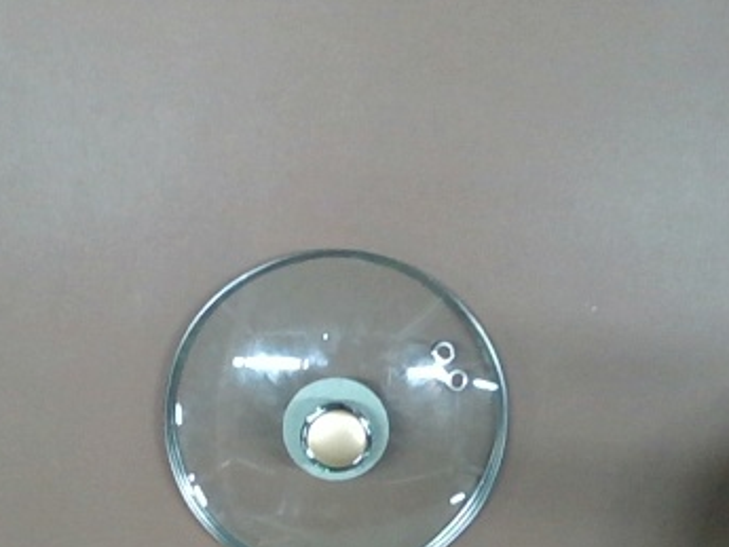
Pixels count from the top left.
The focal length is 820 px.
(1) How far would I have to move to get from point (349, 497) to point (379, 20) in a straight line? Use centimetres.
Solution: 33.0 centimetres
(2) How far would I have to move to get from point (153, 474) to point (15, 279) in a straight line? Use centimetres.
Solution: 17.0 centimetres
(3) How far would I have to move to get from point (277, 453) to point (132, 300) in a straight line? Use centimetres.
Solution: 14.9 centimetres
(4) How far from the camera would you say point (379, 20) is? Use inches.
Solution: 22.3 inches
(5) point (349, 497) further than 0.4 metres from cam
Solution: yes
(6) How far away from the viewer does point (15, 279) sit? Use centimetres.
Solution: 55.6 centimetres
